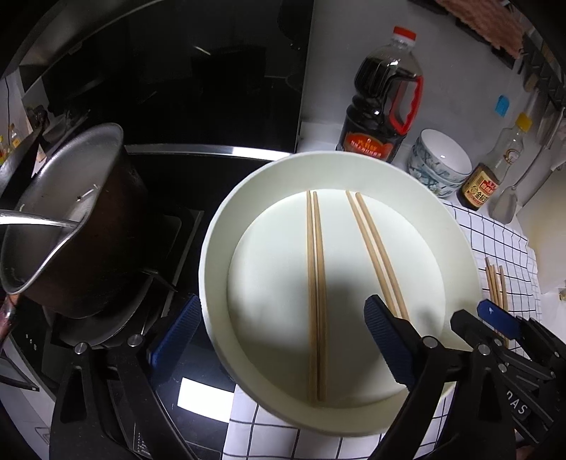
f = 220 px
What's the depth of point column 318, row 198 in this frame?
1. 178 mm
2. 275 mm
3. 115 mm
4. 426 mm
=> 2. 275 mm
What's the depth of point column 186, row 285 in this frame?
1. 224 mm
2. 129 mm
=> 1. 224 mm
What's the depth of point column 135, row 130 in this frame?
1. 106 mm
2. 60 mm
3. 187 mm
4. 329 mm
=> 4. 329 mm
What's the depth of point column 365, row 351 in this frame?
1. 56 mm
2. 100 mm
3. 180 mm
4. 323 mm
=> 3. 180 mm
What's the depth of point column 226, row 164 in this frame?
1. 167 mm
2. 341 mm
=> 2. 341 mm
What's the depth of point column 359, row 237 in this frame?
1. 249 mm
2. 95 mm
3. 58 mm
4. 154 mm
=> 1. 249 mm
